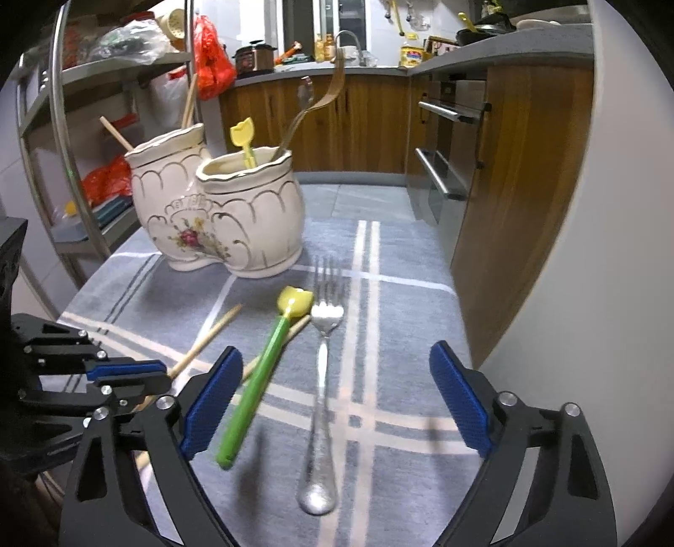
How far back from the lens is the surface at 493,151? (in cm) It's roughly 39.3 centimeters from the lens.
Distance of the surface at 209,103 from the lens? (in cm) 120.2 centimeters from the camera.
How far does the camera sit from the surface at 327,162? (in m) Somewhere near 1.545 meters.
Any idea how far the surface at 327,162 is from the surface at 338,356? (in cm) I'd say 159.4 centimeters.
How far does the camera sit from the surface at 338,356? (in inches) Maybe 6.4 inches.
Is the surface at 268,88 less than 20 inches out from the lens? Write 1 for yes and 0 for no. 0
